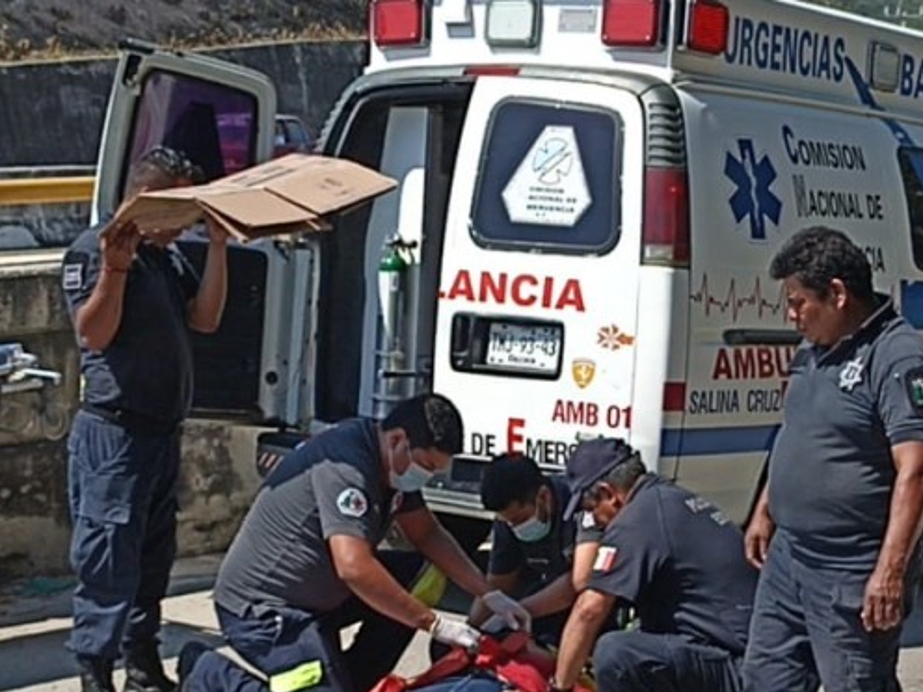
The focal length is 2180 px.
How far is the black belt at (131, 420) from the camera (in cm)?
696.5
